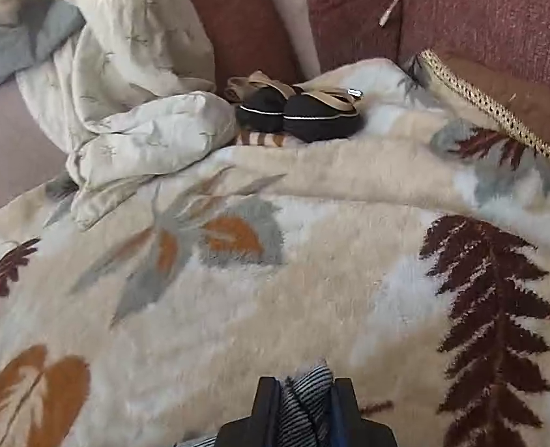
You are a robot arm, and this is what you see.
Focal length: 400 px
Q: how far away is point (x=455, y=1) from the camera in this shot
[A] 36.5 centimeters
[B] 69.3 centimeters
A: [A]
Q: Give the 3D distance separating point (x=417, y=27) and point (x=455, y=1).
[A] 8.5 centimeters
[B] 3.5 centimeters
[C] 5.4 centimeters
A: [A]
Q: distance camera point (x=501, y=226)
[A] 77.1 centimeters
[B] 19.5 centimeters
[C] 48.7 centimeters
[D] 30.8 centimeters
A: [B]
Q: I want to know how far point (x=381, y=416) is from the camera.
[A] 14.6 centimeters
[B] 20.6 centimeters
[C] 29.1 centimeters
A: [A]
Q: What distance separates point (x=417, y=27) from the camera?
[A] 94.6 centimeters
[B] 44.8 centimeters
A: [B]
